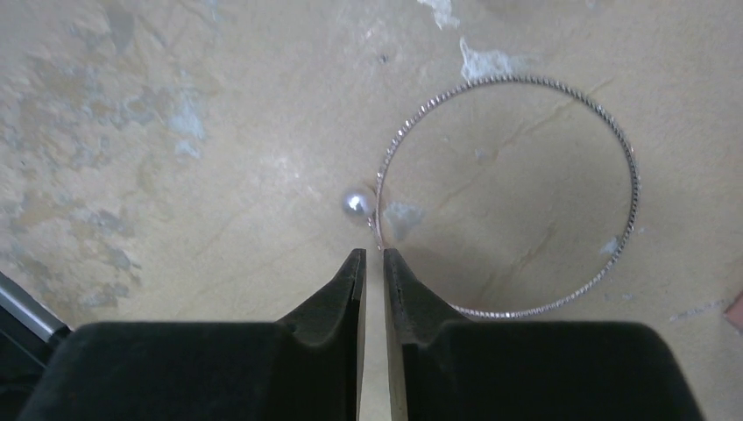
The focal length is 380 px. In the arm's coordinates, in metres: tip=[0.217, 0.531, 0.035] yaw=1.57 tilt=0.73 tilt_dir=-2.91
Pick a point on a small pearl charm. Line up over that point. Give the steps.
Small pearl charm: at (359, 199)
Where the gripper would land: (384, 242)
Error right in the image ≈ -0.011 m
Error up in the image ≈ 0.019 m
Image right, in the arm's axes = (cos(yaw), sin(yaw)) = (cos(1.57), sin(1.57)) = (0.001, 1.000)
Image up, in the arm's axes = (-sin(yaw), cos(yaw)) = (-1.000, 0.001)
Move = error right × image right + error up × image up = -0.011 × (0.001, 1.000) + 0.019 × (-1.000, 0.001) = (-0.019, -0.011) m
New position = tip + move = (0.217, 0.531) + (-0.019, -0.011) = (0.198, 0.520) m
Distance to move = √((-0.019)² + (-0.011)²) = 0.022 m
Already lined up (within 0.02 m)? 0.022 ≥ 0.02, so no
